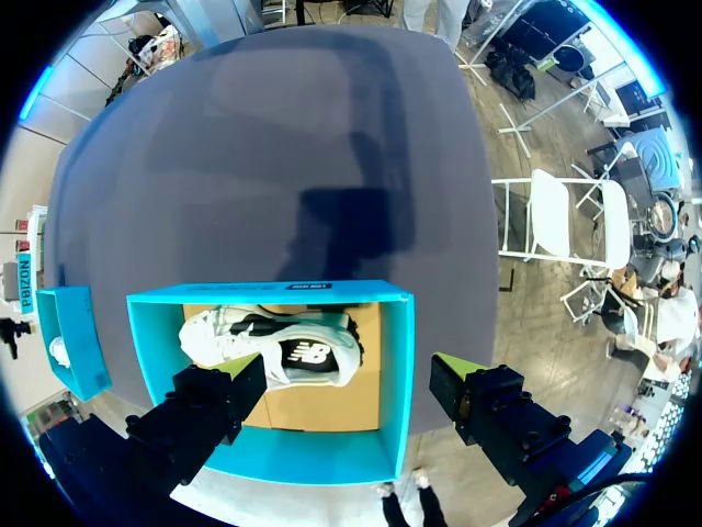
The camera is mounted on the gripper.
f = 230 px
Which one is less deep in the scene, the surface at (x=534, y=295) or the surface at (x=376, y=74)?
The surface at (x=376, y=74).

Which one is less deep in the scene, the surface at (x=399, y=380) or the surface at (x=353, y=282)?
The surface at (x=399, y=380).

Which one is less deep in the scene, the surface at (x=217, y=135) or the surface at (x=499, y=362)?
The surface at (x=217, y=135).

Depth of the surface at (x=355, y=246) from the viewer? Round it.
0.36m.

